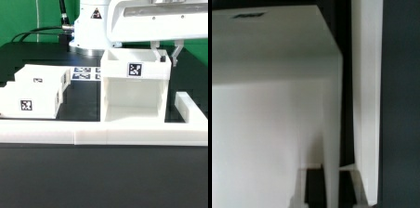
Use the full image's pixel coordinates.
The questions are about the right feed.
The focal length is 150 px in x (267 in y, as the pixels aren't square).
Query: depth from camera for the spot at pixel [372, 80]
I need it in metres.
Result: ~0.159 metres.
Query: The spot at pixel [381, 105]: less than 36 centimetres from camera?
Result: Yes.
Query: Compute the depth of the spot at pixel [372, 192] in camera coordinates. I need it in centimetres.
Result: ~18.7 centimetres.
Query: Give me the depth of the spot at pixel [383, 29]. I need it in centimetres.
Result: ~16.7 centimetres.
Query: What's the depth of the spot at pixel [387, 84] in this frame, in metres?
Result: ~0.183 metres.
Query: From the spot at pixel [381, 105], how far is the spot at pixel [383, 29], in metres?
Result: ~0.054 metres.
